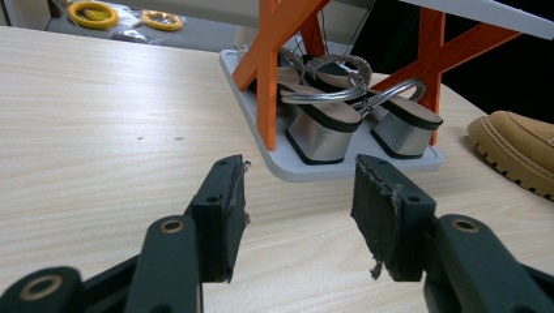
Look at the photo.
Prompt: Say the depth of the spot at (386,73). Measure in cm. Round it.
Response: around 140 centimeters

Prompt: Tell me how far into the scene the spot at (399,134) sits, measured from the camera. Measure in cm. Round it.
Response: around 31 centimeters

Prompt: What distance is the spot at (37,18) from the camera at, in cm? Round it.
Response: around 145 centimeters

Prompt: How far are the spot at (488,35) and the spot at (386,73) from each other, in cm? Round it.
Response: around 117 centimeters

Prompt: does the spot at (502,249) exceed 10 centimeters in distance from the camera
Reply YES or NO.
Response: NO

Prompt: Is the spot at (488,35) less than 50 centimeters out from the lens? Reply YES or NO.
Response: YES

